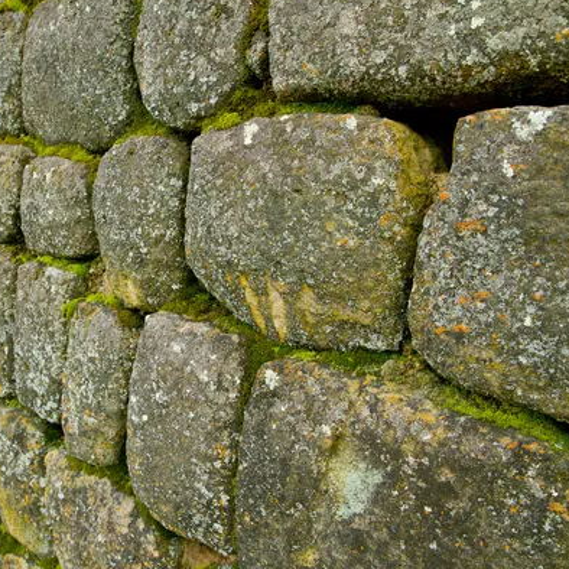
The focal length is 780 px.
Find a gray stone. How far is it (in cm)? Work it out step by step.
Pixel: (311, 224)
Endpoints: (189, 184), (412, 259)
Size in pixels = √((412 - 189)² + (259 - 184)²) = 235 px
Real size ≈ 36.0 cm
Depth = focal length × real size / size in pixels = 780 × 36.0 / 235 = 119.5 cm
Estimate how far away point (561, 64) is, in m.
0.984
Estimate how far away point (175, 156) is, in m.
1.466
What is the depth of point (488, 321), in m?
1.025
